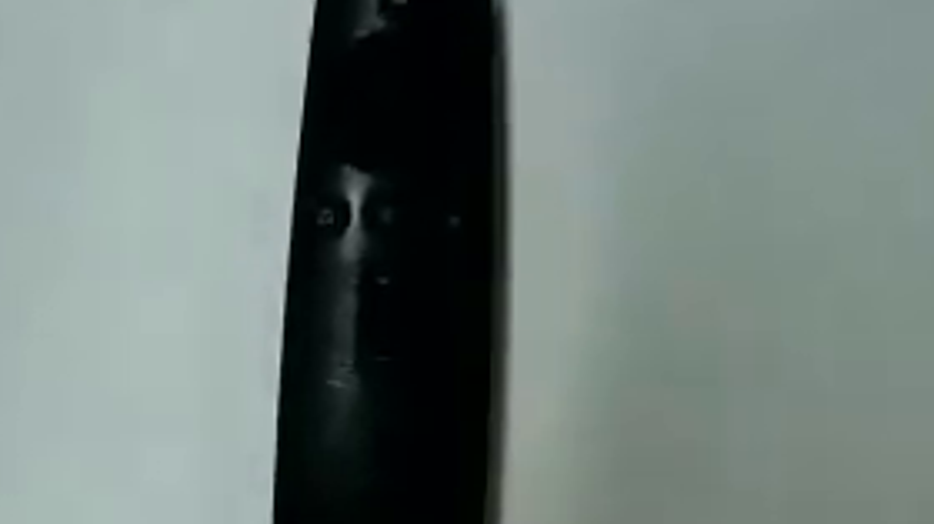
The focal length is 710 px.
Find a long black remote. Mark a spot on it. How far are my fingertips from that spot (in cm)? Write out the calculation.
Where the fingertips would meet: pixel (376, 504), depth ≈ 12.4 cm
Long black remote: pixel (388, 348), depth ≈ 11.9 cm
Forward = object depth − fingertip depth = 11.9 − 12.4 = -0.5 cm
Right of the fingertips ≈ 0.2 cm
Down from the fingertips ≈ -3.1 cm
Distance = √(forward² + right² + down²) = √((-0.5)² + 0.2² + (-3.1)²) = 3.1 cm
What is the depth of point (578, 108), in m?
0.149
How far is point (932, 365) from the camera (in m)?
0.129
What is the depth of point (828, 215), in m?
0.140
